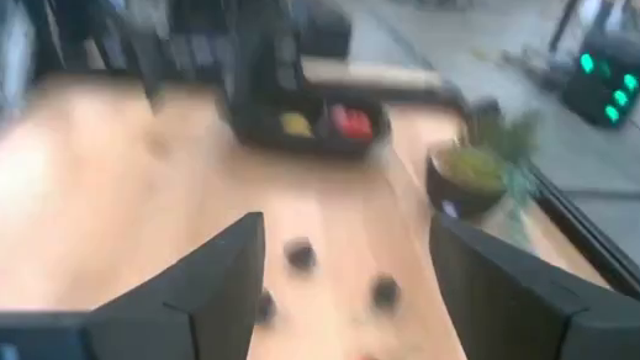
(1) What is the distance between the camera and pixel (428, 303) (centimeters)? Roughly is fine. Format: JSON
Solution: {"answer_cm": 37}
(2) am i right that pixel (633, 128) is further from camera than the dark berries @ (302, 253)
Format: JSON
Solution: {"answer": true}
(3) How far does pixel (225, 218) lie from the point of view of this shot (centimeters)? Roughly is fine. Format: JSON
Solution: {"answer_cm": 41}
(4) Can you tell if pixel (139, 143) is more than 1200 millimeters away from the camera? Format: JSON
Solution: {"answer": false}
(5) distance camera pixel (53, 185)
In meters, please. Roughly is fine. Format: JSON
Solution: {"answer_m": 0.41}
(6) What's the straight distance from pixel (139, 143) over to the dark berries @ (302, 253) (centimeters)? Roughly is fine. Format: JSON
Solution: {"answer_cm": 27}
